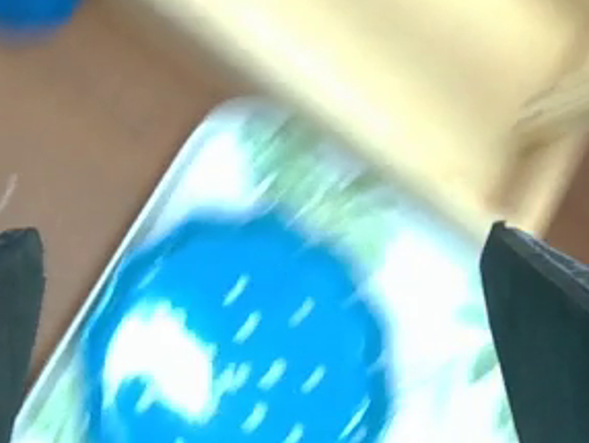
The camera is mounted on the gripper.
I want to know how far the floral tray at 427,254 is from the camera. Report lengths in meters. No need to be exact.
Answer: 0.57 meters
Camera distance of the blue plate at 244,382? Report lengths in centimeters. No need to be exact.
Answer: 50 centimeters
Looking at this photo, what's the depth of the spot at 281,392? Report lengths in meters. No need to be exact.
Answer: 0.51 meters
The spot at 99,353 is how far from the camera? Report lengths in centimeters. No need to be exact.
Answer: 46 centimeters
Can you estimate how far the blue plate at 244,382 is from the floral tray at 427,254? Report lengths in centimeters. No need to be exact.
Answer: 16 centimeters
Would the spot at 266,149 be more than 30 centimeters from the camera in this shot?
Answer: yes
